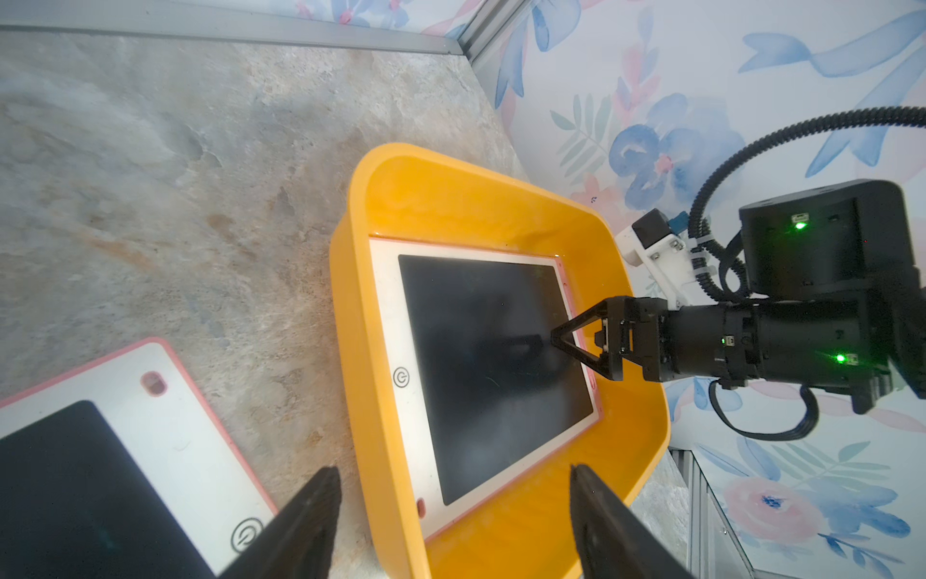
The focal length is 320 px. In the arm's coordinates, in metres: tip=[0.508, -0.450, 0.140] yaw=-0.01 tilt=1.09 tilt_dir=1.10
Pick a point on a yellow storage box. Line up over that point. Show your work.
Yellow storage box: pixel (419, 196)
Going straight down, the gripper lands at: (319, 470)
Offset right in the picture: about 0.022 m
Offset up in the picture: about 0.156 m
Picture right, in the arm's axes = (cos(yaw), sin(yaw)) = (cos(-0.01), sin(-0.01)) = (1.000, -0.010)
Picture up, in the arm's axes = (-sin(yaw), cos(yaw)) = (0.010, 1.000)
Move = offset right * picture right + offset up * picture up = 0.022 * (1.000, -0.010) + 0.156 * (0.010, 1.000) = (0.024, 0.156) m
New position = tip + move = (0.508, -0.450) + (0.024, 0.156) = (0.532, -0.294) m
Distance to move = sqrt(0.024^2 + 0.156^2) = 0.158 m
Lined up before moving (within 0.02 m)? 0.158 >= 0.02, so no
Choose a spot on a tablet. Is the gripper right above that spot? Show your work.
Tablet: pixel (497, 399)
Going straight down, the gripper lands at: (319, 470)
Offset right in the picture: about 0.141 m
Offset up in the picture: about 0.048 m
Picture right, in the arm's axes = (cos(yaw), sin(yaw)) = (cos(-0.01), sin(-0.01)) = (1.000, -0.010)
Picture up, in the arm's axes = (-sin(yaw), cos(yaw)) = (0.010, 1.000)
Move = offset right * picture right + offset up * picture up = 0.141 * (1.000, -0.010) + 0.048 * (0.010, 1.000) = (0.141, 0.047) m
New position = tip + move = (0.508, -0.450) + (0.141, 0.047) = (0.649, -0.403) m
Distance to move = sqrt(0.141^2 + 0.047^2) = 0.149 m
Lined up (within 0.02 m)? 0.149 >= 0.02, so no
